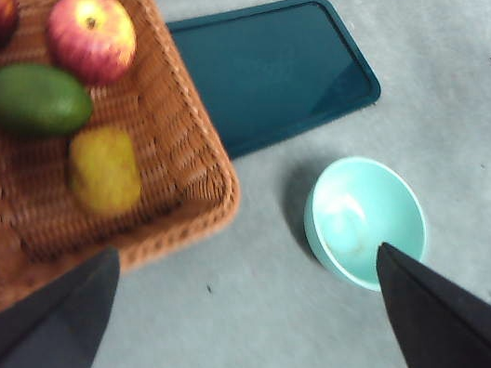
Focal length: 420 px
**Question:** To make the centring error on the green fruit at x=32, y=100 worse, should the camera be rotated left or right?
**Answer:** right

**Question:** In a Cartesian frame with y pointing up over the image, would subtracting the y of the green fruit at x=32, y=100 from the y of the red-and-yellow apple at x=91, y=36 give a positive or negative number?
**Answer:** positive

